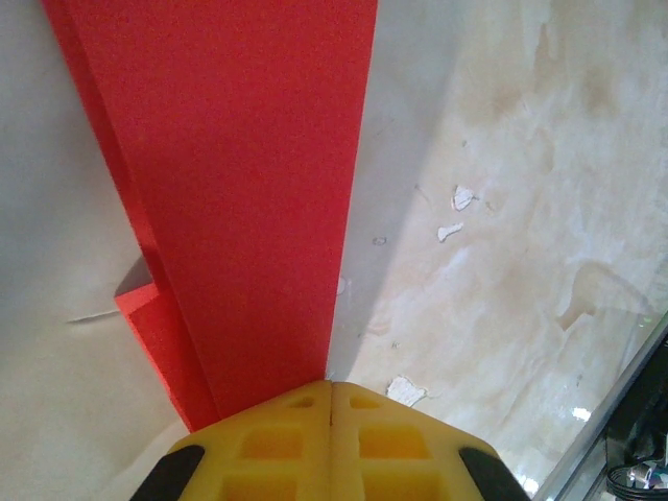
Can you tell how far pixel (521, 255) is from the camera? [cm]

13.6 centimeters.

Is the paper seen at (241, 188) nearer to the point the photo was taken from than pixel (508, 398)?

Yes.

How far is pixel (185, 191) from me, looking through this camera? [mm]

65 millimeters.

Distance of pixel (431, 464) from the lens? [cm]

6.0 centimeters.

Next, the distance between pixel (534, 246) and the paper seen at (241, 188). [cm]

11.2 centimeters.

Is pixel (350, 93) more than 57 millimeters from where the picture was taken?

Yes.

